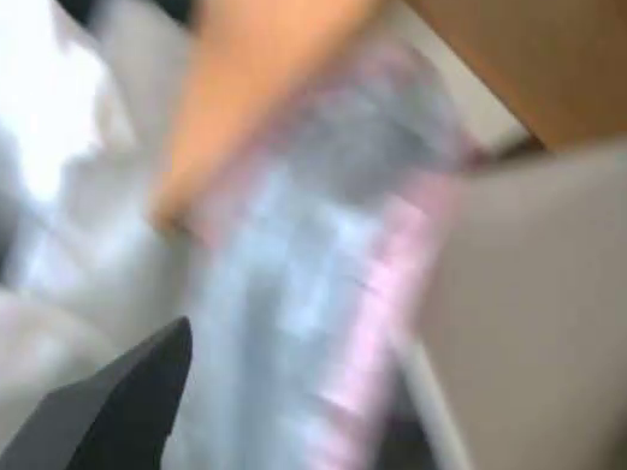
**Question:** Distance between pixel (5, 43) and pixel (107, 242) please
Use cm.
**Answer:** 22.5 centimeters

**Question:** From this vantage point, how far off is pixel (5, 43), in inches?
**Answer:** 29.3 inches

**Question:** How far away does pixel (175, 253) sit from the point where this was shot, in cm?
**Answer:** 72.7 centimeters

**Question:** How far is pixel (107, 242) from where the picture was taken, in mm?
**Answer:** 696 millimeters

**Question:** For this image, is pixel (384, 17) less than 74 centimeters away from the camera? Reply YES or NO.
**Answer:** YES

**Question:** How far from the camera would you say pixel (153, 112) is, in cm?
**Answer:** 76.5 centimeters

